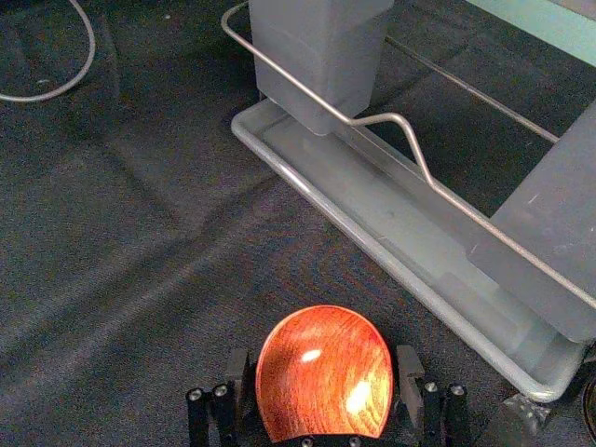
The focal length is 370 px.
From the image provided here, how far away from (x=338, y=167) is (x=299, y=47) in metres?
0.09

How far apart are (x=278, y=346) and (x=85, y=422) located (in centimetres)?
9.7

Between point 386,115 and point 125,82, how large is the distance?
0.23 meters

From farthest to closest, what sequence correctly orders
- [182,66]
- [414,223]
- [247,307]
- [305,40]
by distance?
[182,66], [414,223], [247,307], [305,40]

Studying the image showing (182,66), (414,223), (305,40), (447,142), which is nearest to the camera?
(305,40)

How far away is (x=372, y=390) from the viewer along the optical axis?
0.16 m

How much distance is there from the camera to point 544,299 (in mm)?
149

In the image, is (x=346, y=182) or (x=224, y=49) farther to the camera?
(x=224, y=49)

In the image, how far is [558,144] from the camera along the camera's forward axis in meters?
0.11

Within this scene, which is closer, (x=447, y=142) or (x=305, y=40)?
(x=305, y=40)

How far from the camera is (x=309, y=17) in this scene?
15.2 centimetres

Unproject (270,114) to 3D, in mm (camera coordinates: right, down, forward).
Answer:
(-18, -74, 247)

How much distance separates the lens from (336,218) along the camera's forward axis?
8.27 inches

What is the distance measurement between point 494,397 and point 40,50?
0.39m

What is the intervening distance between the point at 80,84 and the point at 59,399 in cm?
22.2

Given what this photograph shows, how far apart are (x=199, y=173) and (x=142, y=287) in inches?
3.18

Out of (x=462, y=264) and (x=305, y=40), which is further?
(x=462, y=264)

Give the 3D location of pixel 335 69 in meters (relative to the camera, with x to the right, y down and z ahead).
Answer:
(0.018, -0.071, 0.168)

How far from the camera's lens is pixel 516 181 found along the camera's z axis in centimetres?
24.9

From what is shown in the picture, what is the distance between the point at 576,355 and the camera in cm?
17.0

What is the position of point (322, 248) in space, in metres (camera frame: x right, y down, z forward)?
(0.015, 0.014, 0.216)

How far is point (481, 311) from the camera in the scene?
192mm

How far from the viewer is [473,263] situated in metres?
0.17
